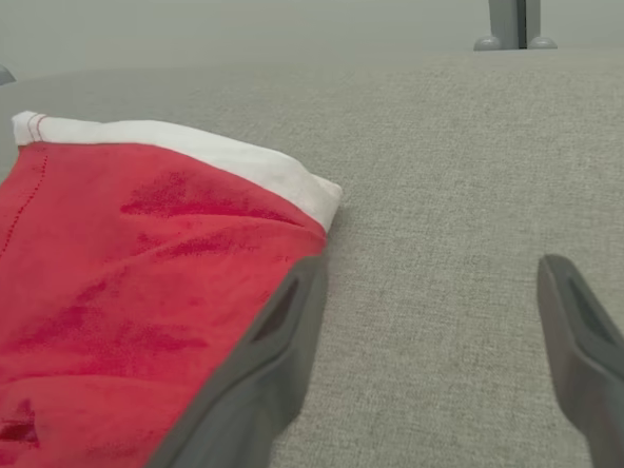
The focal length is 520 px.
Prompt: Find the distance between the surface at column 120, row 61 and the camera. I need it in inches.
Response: 39 inches

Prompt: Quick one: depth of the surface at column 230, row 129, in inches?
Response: 14 inches

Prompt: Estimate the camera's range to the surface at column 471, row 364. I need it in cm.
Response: 18 centimetres

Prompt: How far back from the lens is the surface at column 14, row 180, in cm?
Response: 26 centimetres

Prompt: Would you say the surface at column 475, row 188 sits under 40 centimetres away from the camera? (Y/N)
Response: Y

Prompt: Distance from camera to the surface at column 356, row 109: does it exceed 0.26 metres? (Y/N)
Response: Y

